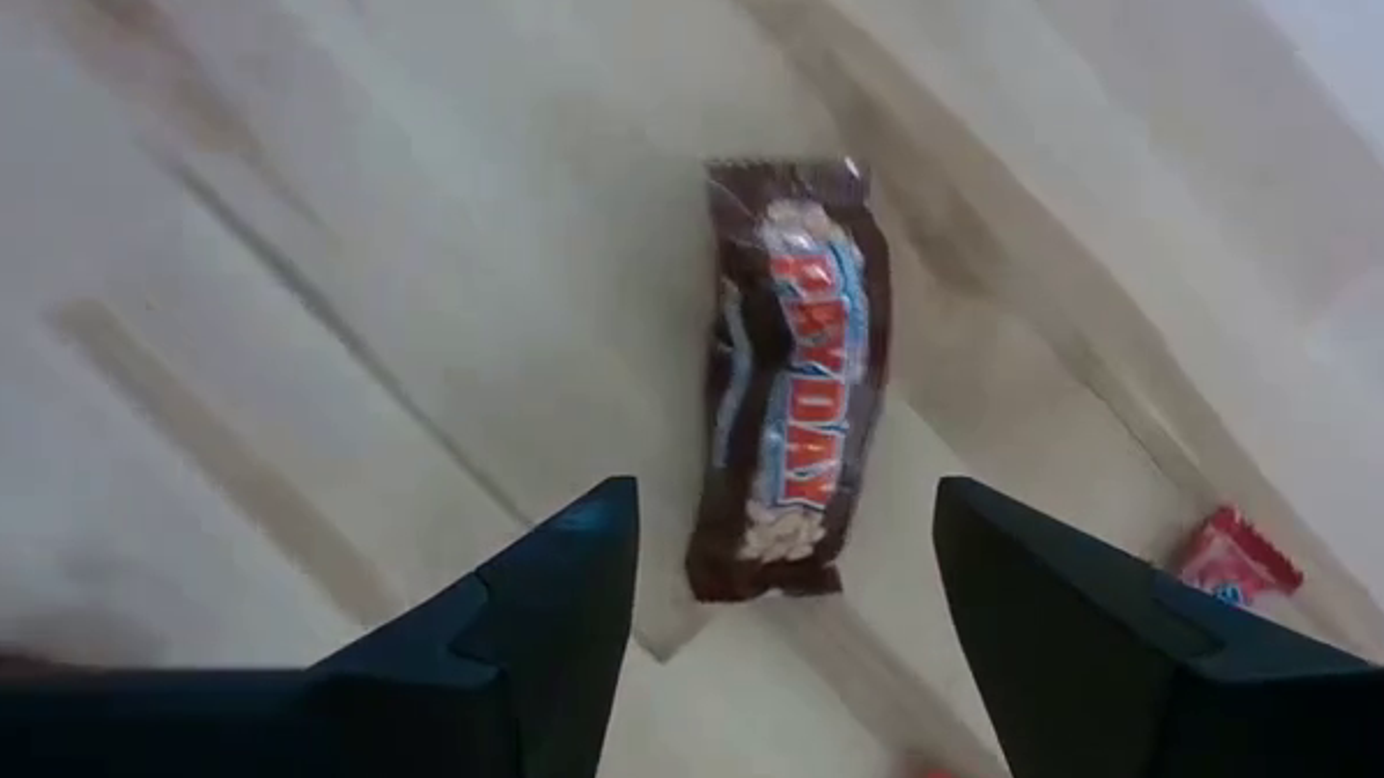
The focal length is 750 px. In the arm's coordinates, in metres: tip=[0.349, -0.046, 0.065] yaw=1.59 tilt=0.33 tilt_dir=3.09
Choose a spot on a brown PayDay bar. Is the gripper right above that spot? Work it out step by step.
Brown PayDay bar: at (792, 376)
Going straight down, the gripper lands at: (782, 479)
Gap right in the picture: about 0.001 m
Gap up in the picture: about 0.021 m
Picture right, in the arm's axes = (cos(yaw), sin(yaw)) = (cos(1.59), sin(1.59)) = (-0.019, 1.000)
Picture up, in the arm's axes = (-sin(yaw), cos(yaw)) = (-1.000, -0.019)
Move = gap right * picture right + gap up * picture up = 0.001 * (-0.019, 1.000) + 0.021 * (-1.000, -0.019) = (-0.021, 0.001) m
Goal = tip + move = (0.349, -0.046) + (-0.021, 0.001) = (0.328, -0.045) m
Distance to move = sqrt((-0.021)^2 + 0.001^2) = 0.021 m
Lined up (within 0.02 m)? 0.021 >= 0.02, so no
